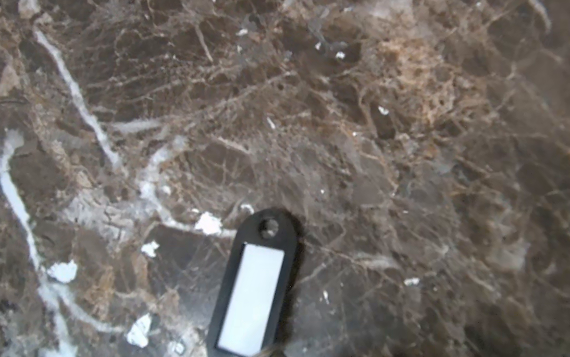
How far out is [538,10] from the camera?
0.329 ft

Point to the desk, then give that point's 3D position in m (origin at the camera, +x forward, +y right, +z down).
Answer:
(547,157), at (0.090, 0.076, -0.006)

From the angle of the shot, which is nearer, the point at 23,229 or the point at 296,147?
the point at 296,147

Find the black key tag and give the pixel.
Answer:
[255,292]

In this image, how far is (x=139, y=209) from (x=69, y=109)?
55mm

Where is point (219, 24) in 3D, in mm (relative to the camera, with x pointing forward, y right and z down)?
(144, -24, -55)

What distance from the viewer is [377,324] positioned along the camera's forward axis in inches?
3.79

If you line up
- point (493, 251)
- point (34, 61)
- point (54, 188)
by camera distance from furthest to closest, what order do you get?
point (34, 61), point (54, 188), point (493, 251)

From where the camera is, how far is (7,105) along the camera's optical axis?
0.567 ft

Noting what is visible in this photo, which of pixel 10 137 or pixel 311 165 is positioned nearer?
pixel 311 165

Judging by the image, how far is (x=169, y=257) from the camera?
127 mm

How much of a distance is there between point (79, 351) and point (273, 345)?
2.77 inches

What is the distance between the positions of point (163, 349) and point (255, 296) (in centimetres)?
3.5

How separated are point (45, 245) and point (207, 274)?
0.226 ft

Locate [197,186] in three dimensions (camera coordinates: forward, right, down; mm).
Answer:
(129, -29, 3)

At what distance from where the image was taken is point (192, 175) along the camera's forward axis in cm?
13.1

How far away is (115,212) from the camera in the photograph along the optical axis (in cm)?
13.9

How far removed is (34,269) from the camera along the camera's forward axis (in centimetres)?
14.6

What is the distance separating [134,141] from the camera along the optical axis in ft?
0.473
